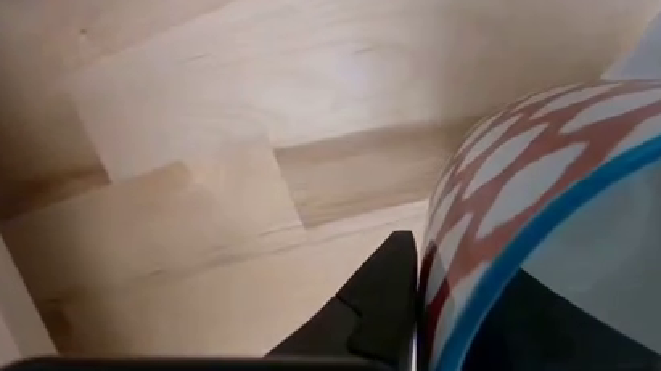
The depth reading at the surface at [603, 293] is 137 millimetres.
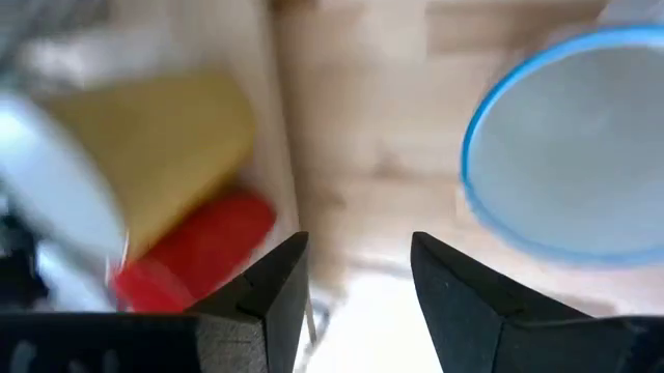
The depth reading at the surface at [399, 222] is 284 millimetres.
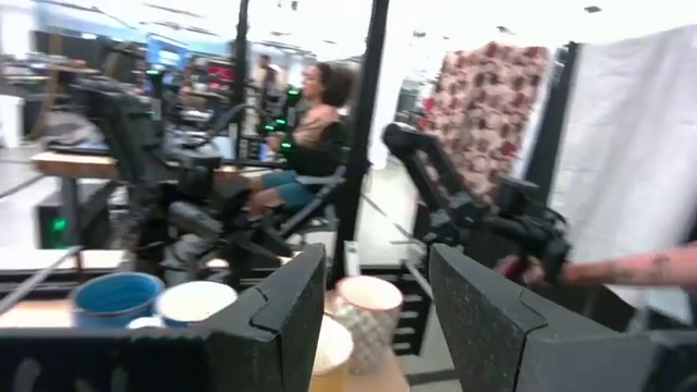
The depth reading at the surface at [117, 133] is 579 millimetres.
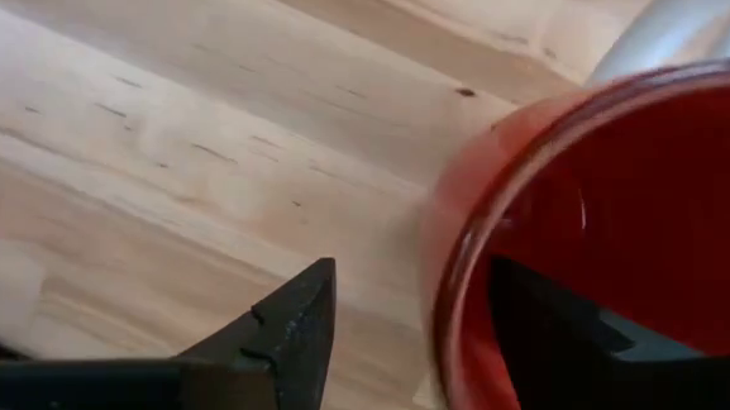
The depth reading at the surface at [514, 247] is 163 millimetres.
